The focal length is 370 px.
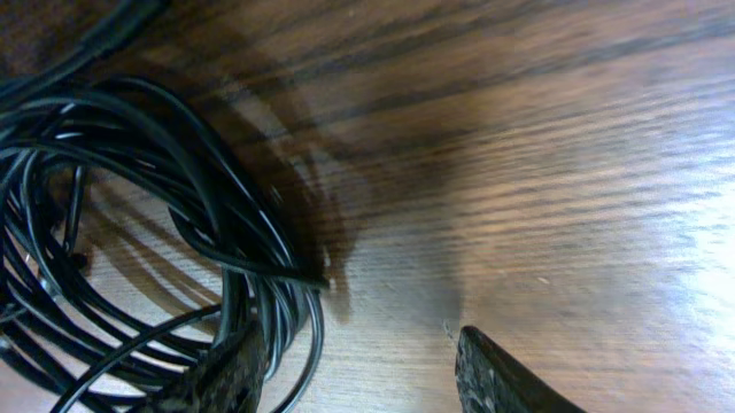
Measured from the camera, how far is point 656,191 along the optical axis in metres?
0.07

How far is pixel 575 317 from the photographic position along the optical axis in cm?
8.9

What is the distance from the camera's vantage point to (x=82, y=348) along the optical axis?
0.14 meters

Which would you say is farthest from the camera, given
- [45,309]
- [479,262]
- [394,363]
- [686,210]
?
[45,309]

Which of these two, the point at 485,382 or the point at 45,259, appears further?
the point at 45,259

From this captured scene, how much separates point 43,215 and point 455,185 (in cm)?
13.9

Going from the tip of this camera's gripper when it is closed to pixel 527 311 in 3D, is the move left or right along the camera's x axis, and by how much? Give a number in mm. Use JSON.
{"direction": "right", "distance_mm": 41}

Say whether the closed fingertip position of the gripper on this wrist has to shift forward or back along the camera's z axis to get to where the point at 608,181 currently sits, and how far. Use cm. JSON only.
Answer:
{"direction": "back", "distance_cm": 2.3}

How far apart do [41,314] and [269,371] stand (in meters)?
0.10

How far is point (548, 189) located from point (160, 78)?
0.313 ft

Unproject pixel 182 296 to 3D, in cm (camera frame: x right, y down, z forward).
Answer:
(-6.8, 3.4, 13.8)

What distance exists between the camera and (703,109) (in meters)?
0.06

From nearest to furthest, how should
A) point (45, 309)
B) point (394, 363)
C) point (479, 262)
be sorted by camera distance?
point (479, 262) < point (394, 363) < point (45, 309)

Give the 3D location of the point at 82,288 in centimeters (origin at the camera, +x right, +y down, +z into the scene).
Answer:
(-10.8, 3.2, 14.1)

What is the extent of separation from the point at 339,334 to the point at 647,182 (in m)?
0.09

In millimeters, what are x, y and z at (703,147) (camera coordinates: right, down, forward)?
(59, -10, 64)

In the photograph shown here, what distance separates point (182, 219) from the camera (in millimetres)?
101

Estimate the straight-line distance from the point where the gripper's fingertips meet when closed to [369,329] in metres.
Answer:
0.02

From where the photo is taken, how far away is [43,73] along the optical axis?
96 millimetres

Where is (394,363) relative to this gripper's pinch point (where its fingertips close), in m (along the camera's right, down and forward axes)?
(0.010, 0.016, 0.024)

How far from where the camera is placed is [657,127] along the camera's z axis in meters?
0.07

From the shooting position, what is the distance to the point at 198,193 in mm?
93

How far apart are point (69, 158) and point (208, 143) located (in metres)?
0.05

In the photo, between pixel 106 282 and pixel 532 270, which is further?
pixel 106 282

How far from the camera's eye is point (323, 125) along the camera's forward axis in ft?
0.28

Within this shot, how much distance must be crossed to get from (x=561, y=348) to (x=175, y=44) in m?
0.12

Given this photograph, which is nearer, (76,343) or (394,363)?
(394,363)
